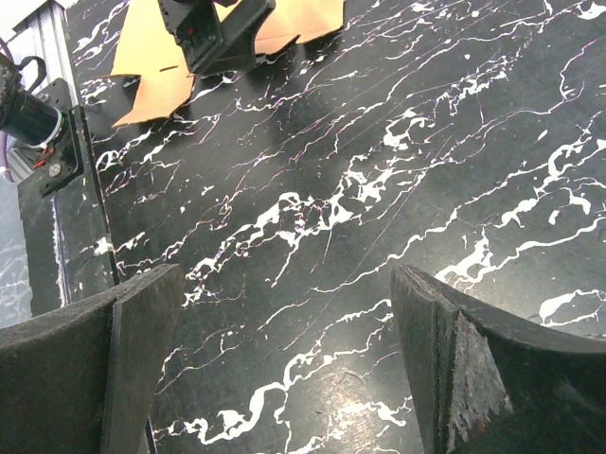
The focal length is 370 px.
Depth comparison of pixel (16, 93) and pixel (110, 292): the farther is pixel (16, 93).
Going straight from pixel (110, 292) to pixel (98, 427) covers 36 mm.
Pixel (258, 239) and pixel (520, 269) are 218 mm apart.
